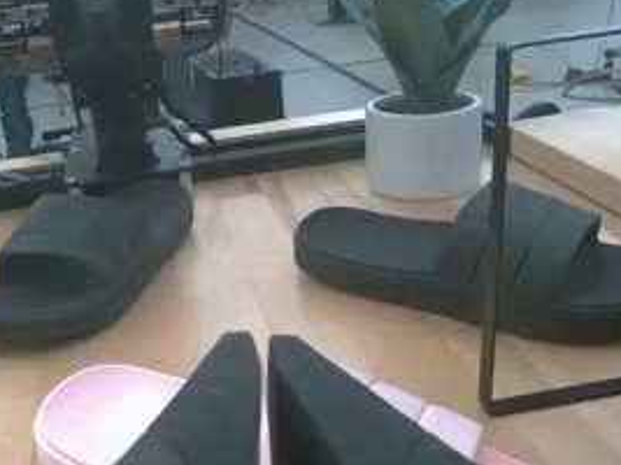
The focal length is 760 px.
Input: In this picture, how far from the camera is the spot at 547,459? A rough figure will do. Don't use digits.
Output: three hundred fifty-six millimetres
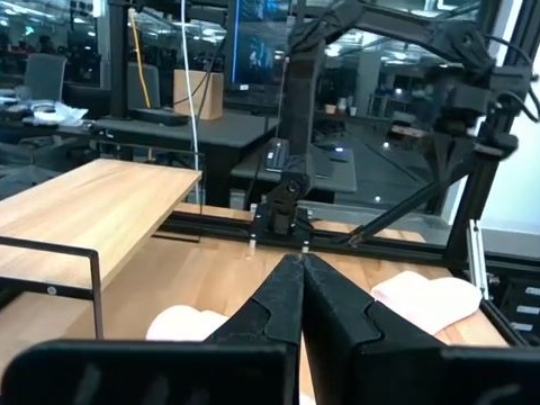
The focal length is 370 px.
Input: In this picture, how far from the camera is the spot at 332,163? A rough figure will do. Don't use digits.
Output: one thousand one hundred eighty-five millimetres
